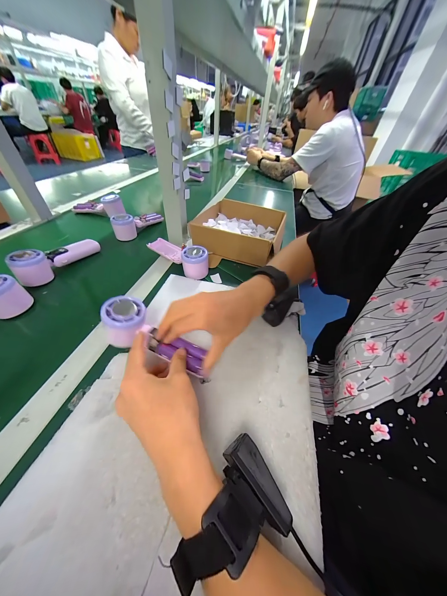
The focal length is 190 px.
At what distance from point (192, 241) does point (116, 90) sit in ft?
4.19

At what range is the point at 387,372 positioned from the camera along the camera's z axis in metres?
0.21

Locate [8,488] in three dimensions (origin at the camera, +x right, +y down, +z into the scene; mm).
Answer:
(-202, 179, 182)

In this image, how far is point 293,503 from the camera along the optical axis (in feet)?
0.62

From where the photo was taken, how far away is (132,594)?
14.7 centimetres

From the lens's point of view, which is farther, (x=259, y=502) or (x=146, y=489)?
(x=146, y=489)

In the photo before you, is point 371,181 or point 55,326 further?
point 371,181

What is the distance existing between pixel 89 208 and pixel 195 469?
0.73 meters

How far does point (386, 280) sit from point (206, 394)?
9.99 inches

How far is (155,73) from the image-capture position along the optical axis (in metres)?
0.29

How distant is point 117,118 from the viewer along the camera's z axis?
1255mm

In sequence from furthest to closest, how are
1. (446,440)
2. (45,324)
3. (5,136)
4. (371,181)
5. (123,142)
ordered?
(371,181) → (123,142) → (5,136) → (45,324) → (446,440)

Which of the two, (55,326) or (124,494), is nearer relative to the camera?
(124,494)

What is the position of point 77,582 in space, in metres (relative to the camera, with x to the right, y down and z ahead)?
(-0.112, 0.219, 0.149)

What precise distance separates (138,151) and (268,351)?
1.67 metres

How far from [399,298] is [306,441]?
18.9 cm

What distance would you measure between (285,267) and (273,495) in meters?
0.31

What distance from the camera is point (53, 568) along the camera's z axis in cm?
15.2

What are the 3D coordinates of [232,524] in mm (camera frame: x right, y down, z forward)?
(6, 156, 134)

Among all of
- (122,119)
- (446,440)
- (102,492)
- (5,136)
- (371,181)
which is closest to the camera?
(446,440)

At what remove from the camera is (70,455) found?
19.9 cm

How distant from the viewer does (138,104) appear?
1.16 metres

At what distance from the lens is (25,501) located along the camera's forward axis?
0.577 feet
